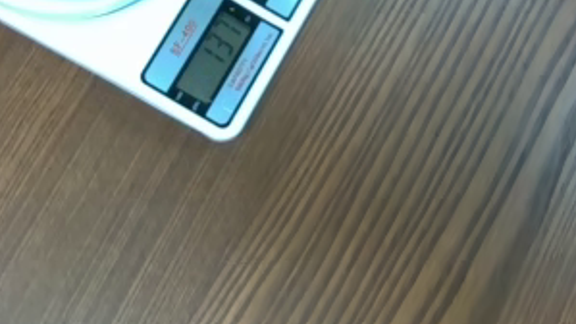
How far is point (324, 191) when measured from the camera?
1.164 feet

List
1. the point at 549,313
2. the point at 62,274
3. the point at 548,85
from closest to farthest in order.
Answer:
1. the point at 62,274
2. the point at 549,313
3. the point at 548,85

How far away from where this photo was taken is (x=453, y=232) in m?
0.359

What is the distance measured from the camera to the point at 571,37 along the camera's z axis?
15.39 inches

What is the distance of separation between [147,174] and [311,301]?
0.376 ft

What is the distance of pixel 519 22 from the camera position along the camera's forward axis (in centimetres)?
38.9

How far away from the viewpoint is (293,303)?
0.341m

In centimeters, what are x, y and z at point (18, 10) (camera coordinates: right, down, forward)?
(-14.5, -8.1, 32.8)

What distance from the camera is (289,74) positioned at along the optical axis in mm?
367

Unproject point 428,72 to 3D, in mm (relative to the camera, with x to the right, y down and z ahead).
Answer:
(82, -53, 377)

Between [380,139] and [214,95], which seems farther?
[380,139]

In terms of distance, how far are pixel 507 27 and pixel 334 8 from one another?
0.106 metres

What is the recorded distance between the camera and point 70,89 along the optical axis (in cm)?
35.1

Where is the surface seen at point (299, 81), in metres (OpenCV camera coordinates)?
(0.006, -0.046, 0.366)

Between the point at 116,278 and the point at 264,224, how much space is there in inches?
3.39

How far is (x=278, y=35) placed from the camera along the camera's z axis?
35.3cm

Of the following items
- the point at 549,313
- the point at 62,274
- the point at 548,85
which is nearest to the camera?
the point at 62,274

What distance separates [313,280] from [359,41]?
14.3 centimetres

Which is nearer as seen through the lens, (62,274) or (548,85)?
(62,274)

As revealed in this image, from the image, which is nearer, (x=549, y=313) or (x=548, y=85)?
(x=549, y=313)

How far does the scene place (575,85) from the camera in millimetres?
385

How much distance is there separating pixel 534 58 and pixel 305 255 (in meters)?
0.183

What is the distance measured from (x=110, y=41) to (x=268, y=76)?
8.8 cm
